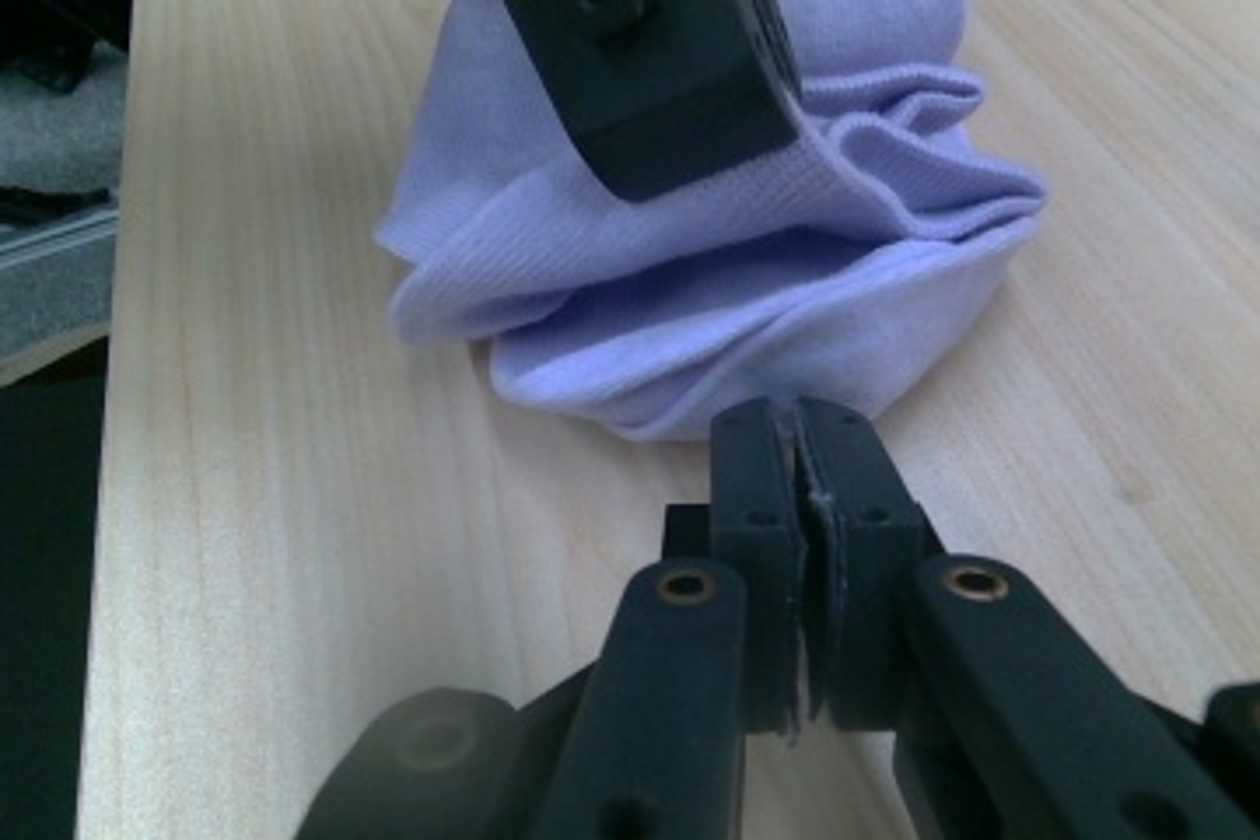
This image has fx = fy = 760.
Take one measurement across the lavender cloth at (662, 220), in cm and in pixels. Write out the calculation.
Real span ≈ 9.4 cm
Opposite edges: (386, 220), (1030, 220)
Apparent span = 1030 − 386 = 644 px
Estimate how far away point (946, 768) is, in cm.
6.4
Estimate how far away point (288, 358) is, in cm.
13.4
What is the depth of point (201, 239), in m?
0.149
